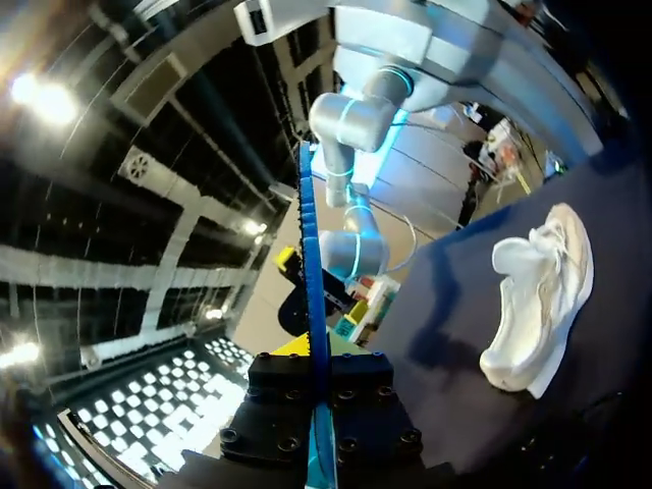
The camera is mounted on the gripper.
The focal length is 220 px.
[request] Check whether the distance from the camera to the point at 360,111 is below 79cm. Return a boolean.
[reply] True
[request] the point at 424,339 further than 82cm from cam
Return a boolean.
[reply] False
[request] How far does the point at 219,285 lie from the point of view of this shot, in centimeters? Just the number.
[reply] 696.3
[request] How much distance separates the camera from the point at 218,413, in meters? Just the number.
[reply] 4.834
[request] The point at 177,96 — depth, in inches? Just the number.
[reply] 108.9
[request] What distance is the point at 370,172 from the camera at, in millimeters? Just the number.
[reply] 1880
